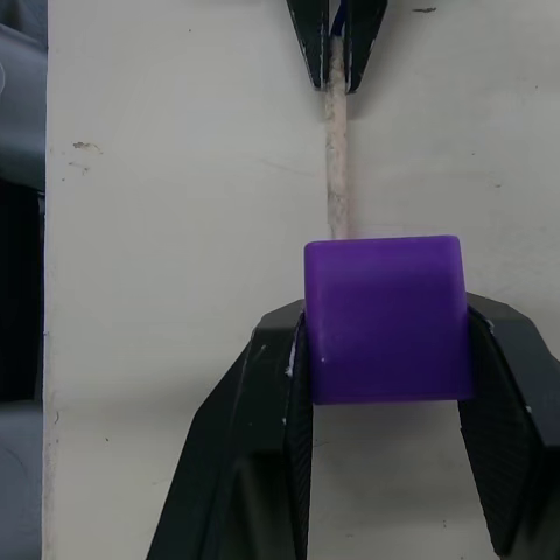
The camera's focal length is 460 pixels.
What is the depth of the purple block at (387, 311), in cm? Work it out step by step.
Actual span ≈ 2.8 cm
Endpoints: (384, 239), (391, 401)
Span in the image = sqrt((391 - 384)^2 + (401 - 239)^2) = 162 px
Depth = focal length * actual span / span in the image = 460 * 2.8 / 162 = 8.0 cm
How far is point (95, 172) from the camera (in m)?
0.12
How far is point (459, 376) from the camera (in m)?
0.08
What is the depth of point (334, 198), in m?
0.11
